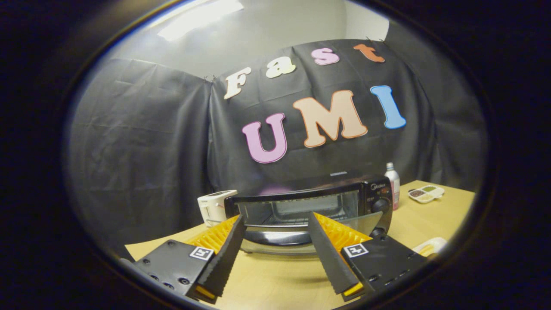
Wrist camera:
depth offset the white appliance at [213, 206] relative to pixel [294, 199] (cm) ... 25.5
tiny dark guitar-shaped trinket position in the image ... no tiny dark guitar-shaped trinket visible
black toaster oven position in the image ... [310, 206]
bottle position in the image ... [393, 183]
